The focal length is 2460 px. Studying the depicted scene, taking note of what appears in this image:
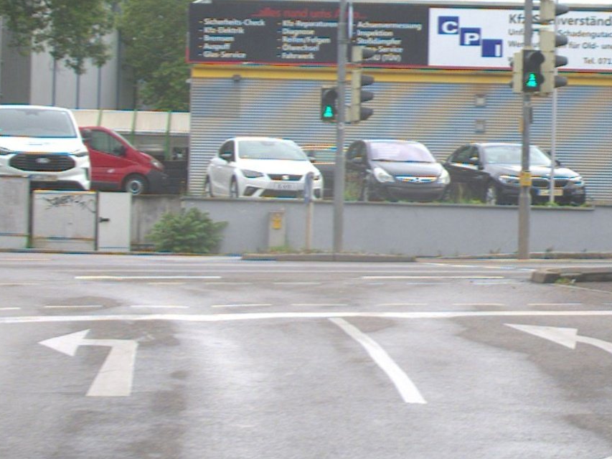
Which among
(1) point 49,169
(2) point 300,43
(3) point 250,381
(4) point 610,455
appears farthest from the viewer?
(2) point 300,43

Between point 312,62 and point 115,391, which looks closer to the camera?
point 115,391

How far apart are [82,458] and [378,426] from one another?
6.36 feet

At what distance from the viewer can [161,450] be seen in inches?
438

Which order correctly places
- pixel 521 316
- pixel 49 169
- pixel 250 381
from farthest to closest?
pixel 49 169, pixel 521 316, pixel 250 381

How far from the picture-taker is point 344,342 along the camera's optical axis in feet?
55.3

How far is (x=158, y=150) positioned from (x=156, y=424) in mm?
54566

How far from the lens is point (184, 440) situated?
37.9 feet

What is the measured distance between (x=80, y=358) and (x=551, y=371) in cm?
290

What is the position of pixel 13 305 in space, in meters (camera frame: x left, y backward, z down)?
(2.42, -20.49, 0.62)

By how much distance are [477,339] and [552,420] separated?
4501 millimetres

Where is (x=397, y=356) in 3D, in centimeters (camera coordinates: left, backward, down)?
(-59, -1573, 81)

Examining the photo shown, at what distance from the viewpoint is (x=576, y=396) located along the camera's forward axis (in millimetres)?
13703

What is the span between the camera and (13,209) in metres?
44.8

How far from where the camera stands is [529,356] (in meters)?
15.8

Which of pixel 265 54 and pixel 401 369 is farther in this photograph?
pixel 265 54

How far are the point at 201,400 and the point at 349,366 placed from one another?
227cm

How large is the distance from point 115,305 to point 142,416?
8.23 m

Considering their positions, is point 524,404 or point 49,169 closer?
point 524,404

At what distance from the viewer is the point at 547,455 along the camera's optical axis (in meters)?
11.0

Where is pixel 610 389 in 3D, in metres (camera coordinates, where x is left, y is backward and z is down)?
(-1.74, -13.97, 0.91)

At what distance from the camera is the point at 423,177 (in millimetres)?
47248

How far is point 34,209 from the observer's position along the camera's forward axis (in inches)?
1767
